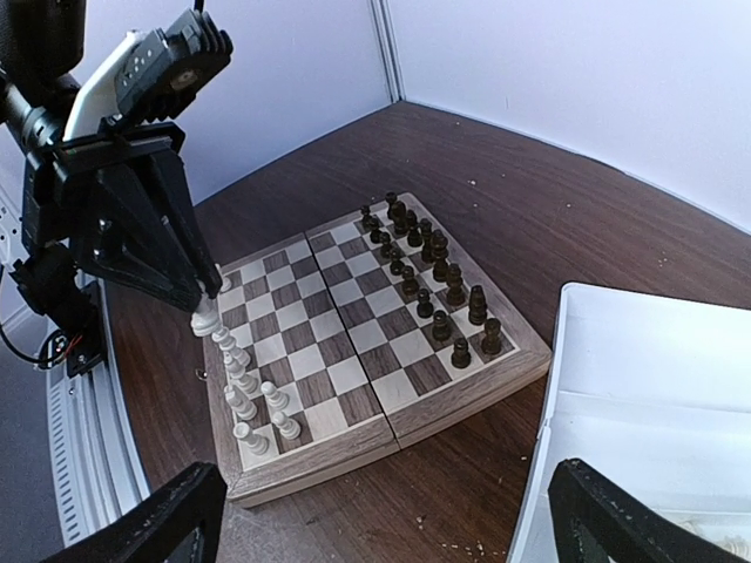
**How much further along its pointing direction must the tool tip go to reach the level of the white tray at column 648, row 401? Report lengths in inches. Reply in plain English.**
5.6 inches forward.

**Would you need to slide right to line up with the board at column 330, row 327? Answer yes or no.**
no

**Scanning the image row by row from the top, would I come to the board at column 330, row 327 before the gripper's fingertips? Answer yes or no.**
Yes.

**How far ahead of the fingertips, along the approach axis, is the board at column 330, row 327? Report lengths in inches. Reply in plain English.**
9.9 inches in the pointing direction.

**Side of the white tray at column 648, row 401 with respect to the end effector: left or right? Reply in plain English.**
It's right for the white tray at column 648, row 401.

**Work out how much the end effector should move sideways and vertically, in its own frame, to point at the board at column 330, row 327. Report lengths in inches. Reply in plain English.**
The gripper should go 1.9 inches left and 3.9 inches down.

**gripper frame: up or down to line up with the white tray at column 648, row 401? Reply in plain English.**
It's down.

